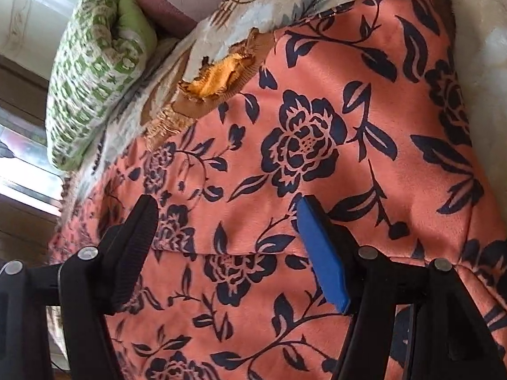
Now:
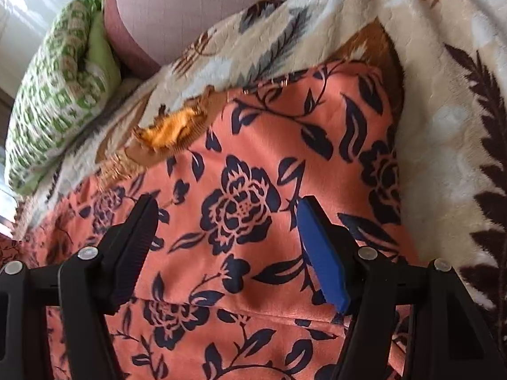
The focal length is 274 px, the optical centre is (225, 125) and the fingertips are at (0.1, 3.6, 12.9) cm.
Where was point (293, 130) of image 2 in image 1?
[353, 54]
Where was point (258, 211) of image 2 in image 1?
[322, 145]
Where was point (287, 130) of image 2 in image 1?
[347, 55]
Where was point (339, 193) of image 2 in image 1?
[409, 113]
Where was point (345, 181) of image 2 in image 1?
[414, 101]
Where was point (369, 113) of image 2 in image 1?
[427, 33]
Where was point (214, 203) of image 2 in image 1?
[274, 143]
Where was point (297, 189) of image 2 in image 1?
[365, 114]
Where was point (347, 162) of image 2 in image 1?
[413, 81]
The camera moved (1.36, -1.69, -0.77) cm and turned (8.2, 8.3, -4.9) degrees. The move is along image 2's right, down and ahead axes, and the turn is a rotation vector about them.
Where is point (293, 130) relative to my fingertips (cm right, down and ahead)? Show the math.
Match in image 1: (353, 54)
Lens distortion: too large to triangulate
Depth ≈ 17.3 cm
Right of the camera = (x - centre x) · depth / focal length = (293 - 225) · 17.3 / 274 = 4.3 cm
Down from the camera = (y - centre y) · depth / focal length = (130 - 125) · 17.3 / 274 = 0.3 cm
From the fingertips = (right, down, depth) - fingertips = (4.3, 0.3, 17.3) - (0.1, 3.6, 12.9) = (4.2, -3.3, 4.4) cm
Would the fingertips close on that exact spot? no
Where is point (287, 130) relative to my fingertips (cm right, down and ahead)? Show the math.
Match in image 1: (347, 55)
Lens distortion: too large to triangulate
Depth ≈ 17.5 cm
Right of the camera = (x - centre x) · depth / focal length = (287 - 225) · 17.5 / 274 = 4.0 cm
Down from the camera = (y - centre y) · depth / focal length = (130 - 125) · 17.5 / 274 = 0.3 cm
From the fingertips = (right, down, depth) - fingertips = (4.0, 0.3, 17.5) - (0.1, 3.6, 12.9) = (3.9, -3.3, 4.6) cm
Would the fingertips close on that exact spot? no
